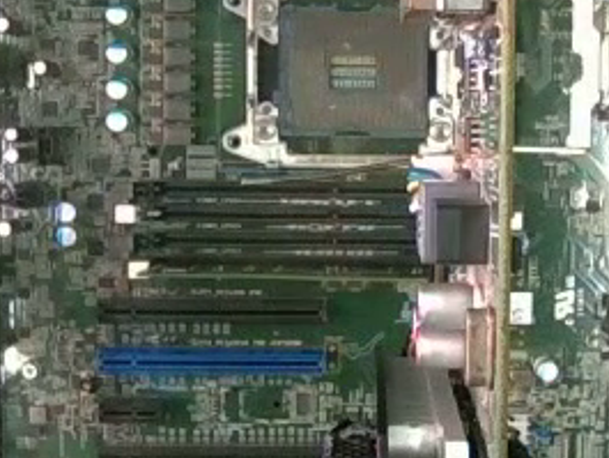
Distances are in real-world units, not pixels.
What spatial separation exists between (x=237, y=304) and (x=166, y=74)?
9.5cm

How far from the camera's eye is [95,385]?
376 millimetres

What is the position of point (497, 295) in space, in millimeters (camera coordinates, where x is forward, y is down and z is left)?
(125, 9, -27)

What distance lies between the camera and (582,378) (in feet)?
1.198

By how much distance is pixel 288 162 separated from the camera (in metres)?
0.361

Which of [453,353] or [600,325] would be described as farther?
[600,325]

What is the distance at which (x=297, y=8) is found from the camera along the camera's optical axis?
353 millimetres

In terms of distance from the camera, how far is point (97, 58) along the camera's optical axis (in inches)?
14.27

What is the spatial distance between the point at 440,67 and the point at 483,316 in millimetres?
234

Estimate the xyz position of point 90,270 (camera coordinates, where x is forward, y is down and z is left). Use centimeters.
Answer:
(37.3, 1.6, 8.5)

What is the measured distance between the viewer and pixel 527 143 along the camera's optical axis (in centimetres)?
35.5

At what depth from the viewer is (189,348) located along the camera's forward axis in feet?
1.218

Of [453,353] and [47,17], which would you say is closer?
[453,353]

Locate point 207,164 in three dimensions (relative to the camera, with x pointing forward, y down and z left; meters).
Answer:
(0.364, -0.026, 0.038)

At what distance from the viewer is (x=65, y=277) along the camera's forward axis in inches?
14.71

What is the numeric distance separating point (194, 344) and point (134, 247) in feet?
0.157

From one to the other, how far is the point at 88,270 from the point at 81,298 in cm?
1.2

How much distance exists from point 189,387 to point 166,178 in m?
0.085

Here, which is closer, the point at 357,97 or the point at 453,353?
the point at 453,353

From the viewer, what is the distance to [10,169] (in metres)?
0.367

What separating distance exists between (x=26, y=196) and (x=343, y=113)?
12.9 centimetres
